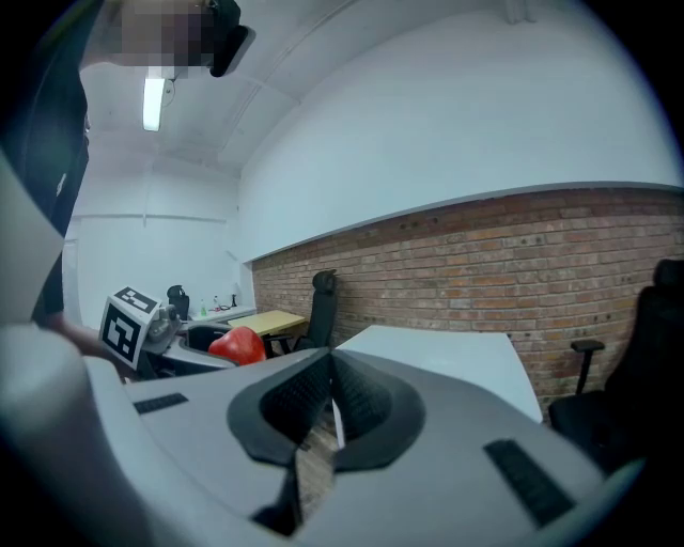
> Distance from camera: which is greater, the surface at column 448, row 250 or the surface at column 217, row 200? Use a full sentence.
As for the surface at column 448, row 250 and the surface at column 217, row 200, the farther away is the surface at column 217, row 200.
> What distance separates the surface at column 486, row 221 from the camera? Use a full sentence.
Seen from the camera, the surface at column 486, row 221 lies at a depth of 63.0 centimetres.
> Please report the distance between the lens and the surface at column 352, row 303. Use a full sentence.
The surface at column 352, row 303 lies at roughly 116.3 centimetres from the camera.
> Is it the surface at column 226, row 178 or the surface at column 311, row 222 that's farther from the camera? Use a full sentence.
Comparing the surface at column 311, row 222 and the surface at column 226, row 178, the more distant object is the surface at column 226, row 178.
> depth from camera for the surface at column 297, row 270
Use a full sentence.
The surface at column 297, row 270 is at a depth of 156.0 centimetres.
